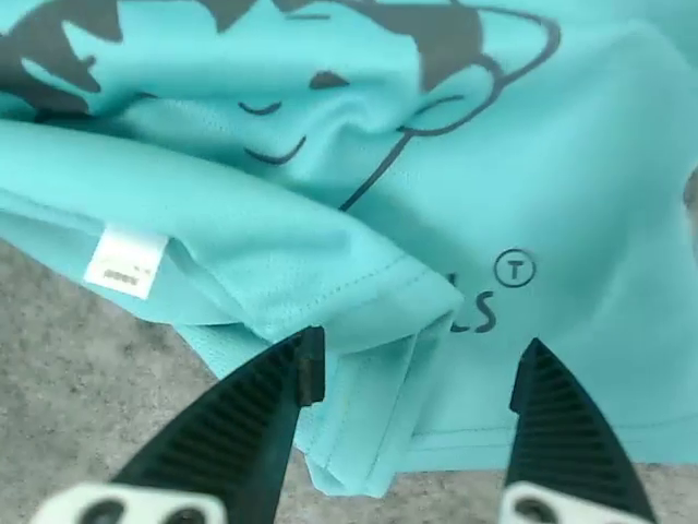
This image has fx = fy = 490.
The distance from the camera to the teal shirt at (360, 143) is 0.13 meters.
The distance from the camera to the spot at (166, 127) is 0.13 meters.
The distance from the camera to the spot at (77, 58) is 0.10 meters.
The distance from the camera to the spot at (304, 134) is 0.13 meters.
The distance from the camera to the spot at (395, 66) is 0.11 meters.
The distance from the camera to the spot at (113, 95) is 0.11 meters.
